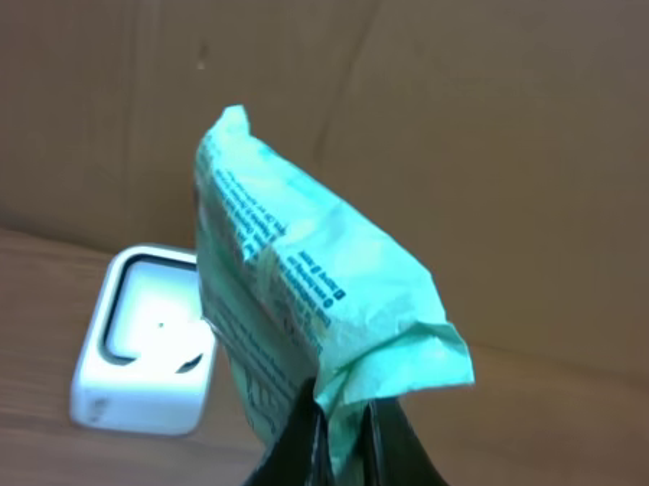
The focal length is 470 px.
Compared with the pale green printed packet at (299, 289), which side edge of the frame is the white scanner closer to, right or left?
left
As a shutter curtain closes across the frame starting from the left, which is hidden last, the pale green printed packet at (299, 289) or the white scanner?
the pale green printed packet
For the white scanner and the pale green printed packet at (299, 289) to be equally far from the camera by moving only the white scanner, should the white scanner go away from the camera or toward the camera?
toward the camera
